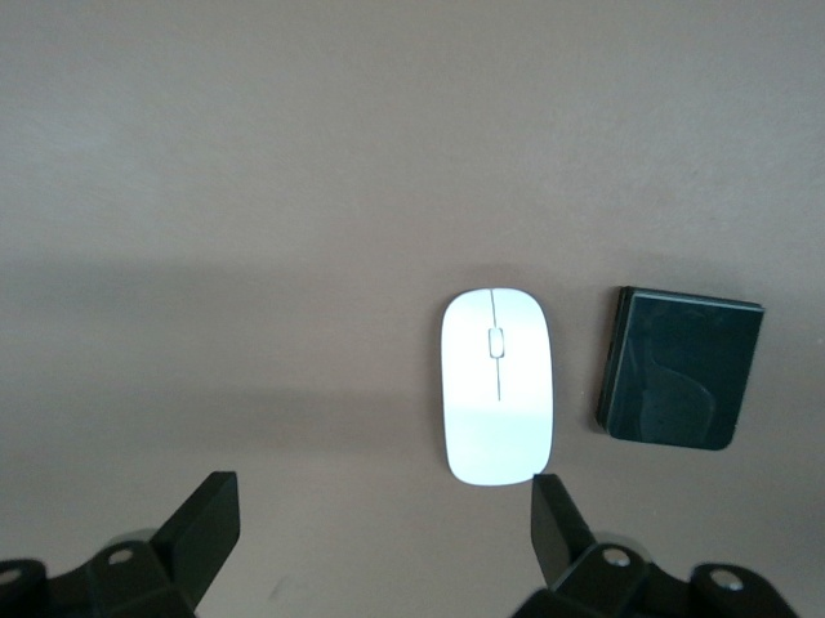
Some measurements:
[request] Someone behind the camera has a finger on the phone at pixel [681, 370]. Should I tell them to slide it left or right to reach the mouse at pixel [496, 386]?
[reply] left
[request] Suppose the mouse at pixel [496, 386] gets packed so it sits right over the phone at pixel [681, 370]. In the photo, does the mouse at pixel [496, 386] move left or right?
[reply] right
